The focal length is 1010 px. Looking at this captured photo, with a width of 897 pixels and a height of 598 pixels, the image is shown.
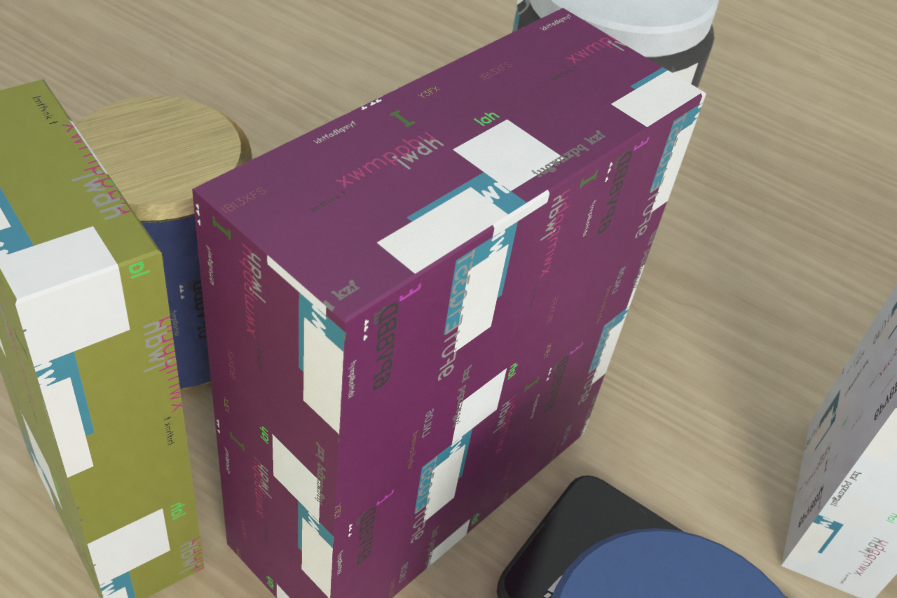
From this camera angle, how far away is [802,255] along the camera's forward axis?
1.831 feet

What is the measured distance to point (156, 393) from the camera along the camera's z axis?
0.31m

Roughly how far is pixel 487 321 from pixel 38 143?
0.456 feet

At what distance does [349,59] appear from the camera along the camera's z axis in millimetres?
636

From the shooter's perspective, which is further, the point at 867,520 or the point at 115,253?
the point at 867,520

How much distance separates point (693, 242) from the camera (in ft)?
1.82

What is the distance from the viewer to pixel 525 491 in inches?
17.12

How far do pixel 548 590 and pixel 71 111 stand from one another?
415mm

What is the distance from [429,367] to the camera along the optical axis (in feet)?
0.95

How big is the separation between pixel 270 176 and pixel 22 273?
2.65 inches

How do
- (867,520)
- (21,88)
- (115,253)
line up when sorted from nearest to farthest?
1. (115,253)
2. (21,88)
3. (867,520)

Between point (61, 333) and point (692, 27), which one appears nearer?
point (61, 333)

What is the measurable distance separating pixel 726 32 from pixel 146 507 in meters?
0.54

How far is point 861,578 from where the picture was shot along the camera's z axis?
0.41 metres

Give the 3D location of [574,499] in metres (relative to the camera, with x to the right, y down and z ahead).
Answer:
(0.053, 0.084, 0.425)

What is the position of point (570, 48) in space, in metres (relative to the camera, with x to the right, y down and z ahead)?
(0.040, -0.081, 0.329)

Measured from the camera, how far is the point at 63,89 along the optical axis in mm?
584
